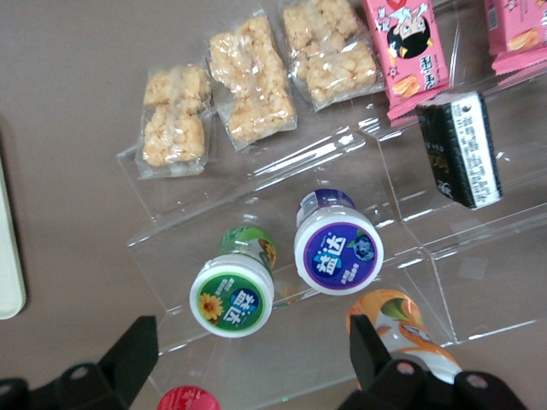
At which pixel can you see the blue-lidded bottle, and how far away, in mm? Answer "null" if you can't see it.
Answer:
(x=337, y=245), 199 mm
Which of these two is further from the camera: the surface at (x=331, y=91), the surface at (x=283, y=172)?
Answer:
The surface at (x=283, y=172).
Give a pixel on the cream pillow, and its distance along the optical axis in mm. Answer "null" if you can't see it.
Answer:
null
